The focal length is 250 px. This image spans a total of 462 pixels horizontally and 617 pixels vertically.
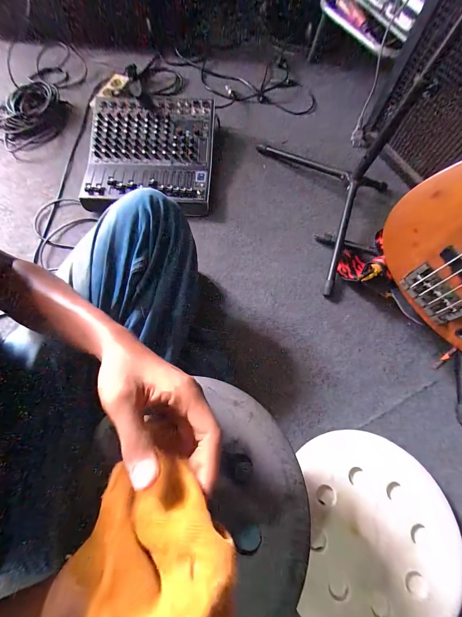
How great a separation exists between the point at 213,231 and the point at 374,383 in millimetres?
516

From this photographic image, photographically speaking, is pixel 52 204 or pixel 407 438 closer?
pixel 407 438

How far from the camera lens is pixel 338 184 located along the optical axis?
660 mm

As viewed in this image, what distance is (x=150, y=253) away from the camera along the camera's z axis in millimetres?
389

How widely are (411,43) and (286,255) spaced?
518 mm

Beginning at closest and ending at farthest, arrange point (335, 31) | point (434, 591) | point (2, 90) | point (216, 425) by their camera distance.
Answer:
point (216, 425), point (434, 591), point (335, 31), point (2, 90)

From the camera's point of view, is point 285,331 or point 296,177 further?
point 296,177

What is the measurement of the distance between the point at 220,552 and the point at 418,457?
0.517 m

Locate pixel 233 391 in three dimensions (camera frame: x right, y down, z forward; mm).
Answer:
(4, 119, 361)

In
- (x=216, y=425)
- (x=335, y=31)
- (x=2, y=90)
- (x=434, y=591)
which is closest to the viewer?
(x=216, y=425)

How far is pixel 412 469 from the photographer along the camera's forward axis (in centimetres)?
45.7

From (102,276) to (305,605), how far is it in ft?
1.994

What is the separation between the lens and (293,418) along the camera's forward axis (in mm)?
512

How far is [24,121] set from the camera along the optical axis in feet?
2.418

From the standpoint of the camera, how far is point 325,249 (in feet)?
2.057

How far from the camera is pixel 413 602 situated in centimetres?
39.0

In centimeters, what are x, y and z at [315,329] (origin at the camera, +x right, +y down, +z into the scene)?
(19.2, 4.8, 57.2)

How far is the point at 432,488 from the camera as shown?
445mm

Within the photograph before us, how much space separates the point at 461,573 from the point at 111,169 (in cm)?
108.9

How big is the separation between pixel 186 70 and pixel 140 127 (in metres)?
0.369

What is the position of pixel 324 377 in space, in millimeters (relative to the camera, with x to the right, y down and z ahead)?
(200, 149, 543)

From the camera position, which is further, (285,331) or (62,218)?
(62,218)

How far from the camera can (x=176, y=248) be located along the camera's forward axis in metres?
0.419
